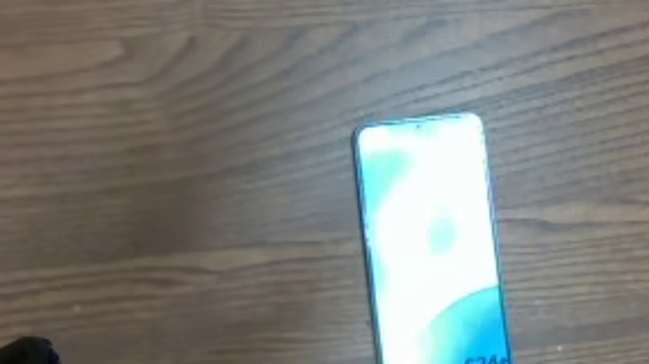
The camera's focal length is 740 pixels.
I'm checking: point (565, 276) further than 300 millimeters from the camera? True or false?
True.
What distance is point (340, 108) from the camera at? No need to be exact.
435 millimeters.
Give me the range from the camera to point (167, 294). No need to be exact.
431 millimeters.
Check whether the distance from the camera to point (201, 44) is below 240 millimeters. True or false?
False.
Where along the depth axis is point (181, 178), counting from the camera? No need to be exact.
433 millimeters.
